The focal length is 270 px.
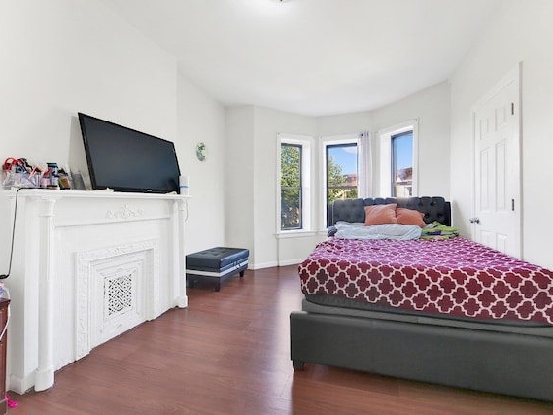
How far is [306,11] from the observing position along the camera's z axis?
230 cm

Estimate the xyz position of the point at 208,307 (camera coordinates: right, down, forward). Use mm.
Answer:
(-731, 1083, 2960)

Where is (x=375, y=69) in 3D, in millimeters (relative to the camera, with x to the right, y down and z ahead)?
(1222, -1695, 3296)

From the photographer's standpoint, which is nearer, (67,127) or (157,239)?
(67,127)

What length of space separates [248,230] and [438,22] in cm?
360

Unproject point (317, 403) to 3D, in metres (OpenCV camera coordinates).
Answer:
(0.23, 1.10, 1.51)

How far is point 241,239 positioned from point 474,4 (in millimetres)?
4017

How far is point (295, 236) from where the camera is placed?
4.98m

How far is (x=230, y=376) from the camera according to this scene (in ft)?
5.79

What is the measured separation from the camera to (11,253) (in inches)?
65.6

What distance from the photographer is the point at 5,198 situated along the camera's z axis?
167 cm

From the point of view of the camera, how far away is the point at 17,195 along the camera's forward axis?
5.36 feet

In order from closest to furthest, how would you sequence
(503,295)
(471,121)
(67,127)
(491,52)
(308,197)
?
(503,295), (67,127), (491,52), (471,121), (308,197)

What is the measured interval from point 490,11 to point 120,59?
3.26 m

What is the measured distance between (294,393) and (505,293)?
1.32 metres

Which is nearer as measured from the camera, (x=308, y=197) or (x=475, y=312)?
(x=475, y=312)

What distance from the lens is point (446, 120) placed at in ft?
11.8

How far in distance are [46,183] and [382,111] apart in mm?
4599

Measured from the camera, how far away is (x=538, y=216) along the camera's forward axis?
5.80 feet

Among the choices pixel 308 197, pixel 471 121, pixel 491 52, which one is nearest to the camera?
pixel 491 52

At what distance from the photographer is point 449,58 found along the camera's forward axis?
3044 mm

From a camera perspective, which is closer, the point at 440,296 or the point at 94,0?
the point at 440,296

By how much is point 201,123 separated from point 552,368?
13.9 feet
